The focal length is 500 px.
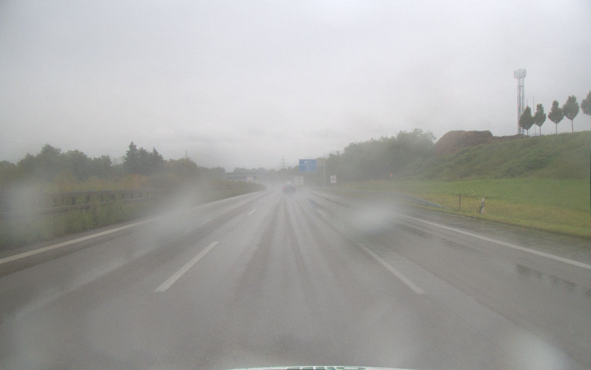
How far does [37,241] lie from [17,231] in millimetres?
941

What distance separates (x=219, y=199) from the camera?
153 ft

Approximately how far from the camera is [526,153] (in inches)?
2815

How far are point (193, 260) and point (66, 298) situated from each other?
141 inches

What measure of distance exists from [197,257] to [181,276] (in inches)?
75.3

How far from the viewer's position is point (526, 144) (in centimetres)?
7574

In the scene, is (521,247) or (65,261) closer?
(65,261)

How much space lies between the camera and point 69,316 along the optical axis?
5.68m

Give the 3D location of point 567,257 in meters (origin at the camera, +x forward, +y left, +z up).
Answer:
(10.76, -5.77, -1.55)

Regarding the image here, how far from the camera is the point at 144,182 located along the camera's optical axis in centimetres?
2892

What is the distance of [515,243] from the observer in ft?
43.0

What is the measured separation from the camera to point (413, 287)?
24.5 ft

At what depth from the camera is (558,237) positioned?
16.6 m

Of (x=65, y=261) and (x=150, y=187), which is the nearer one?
(x=65, y=261)

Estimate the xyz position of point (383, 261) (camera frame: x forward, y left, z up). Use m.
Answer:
(10.10, -1.69, -1.54)

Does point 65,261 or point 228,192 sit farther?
point 228,192

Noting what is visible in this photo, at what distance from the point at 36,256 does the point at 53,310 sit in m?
5.08

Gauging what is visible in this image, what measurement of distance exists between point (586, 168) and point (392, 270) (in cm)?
4730

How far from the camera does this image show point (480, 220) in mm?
24682

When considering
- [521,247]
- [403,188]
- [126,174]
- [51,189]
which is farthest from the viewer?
[403,188]

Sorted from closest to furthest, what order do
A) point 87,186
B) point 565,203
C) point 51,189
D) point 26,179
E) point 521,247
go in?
point 521,247 → point 26,179 → point 51,189 → point 87,186 → point 565,203

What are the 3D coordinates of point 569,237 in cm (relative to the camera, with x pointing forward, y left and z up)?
(1582, -857, -168)

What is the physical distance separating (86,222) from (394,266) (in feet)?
35.3
